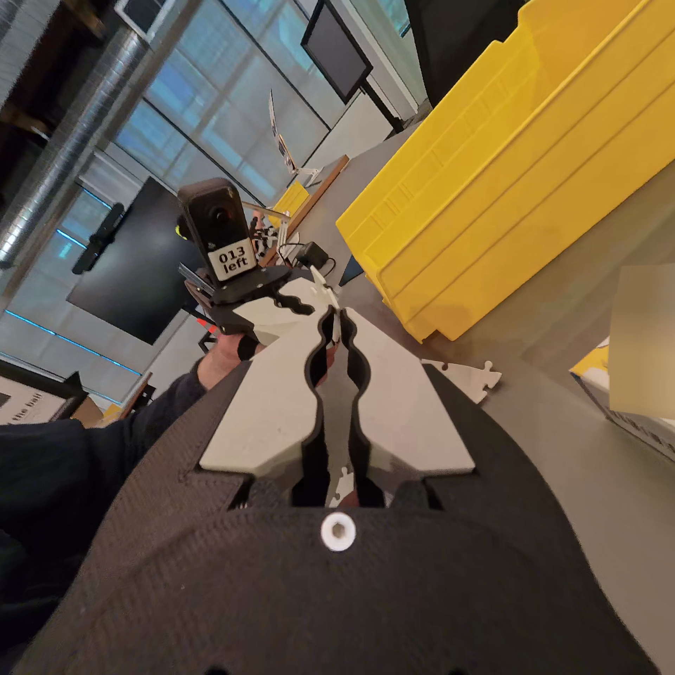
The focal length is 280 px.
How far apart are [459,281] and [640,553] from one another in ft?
0.526

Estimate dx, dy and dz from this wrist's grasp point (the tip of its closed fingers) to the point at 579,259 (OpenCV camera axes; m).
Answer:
(0.169, -0.039, 0.046)

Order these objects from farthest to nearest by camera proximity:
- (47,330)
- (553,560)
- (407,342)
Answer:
(47,330) > (407,342) > (553,560)

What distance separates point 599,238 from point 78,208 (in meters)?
5.587

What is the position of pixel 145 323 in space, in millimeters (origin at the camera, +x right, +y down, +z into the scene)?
(-2317, -163, 3408)

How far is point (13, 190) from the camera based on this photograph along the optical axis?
3.359 meters

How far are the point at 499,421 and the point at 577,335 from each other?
0.229 ft

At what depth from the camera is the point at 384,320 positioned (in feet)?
1.131

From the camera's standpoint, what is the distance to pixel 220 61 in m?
3.745

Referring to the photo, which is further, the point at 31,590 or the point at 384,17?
the point at 384,17

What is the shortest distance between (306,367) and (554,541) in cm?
7.0

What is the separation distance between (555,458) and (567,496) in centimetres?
1.8

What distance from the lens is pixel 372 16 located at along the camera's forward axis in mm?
3688

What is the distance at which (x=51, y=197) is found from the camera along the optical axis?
3.382 metres

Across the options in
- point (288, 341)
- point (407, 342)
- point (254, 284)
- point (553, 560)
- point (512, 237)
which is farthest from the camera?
point (407, 342)

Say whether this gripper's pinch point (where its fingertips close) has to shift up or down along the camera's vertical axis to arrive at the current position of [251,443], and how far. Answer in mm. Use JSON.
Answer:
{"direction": "down", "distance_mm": 41}

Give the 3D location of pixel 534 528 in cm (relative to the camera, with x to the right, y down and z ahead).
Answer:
(3.8, 3.6, 5.4)

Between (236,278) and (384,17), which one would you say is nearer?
(236,278)

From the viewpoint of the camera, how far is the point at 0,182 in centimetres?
326.6

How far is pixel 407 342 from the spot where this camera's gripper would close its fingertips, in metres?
0.156

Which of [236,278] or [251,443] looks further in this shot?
[236,278]

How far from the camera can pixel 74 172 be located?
3.384 meters

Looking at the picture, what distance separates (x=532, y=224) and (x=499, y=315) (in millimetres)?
67

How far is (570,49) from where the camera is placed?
26.7 centimetres

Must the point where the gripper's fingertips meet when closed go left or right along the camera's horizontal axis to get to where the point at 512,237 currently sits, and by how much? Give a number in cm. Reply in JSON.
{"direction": "right", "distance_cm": 12.0}

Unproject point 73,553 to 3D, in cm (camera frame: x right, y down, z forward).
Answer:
(-30.0, 24.5, 32.1)

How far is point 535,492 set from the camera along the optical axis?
60mm
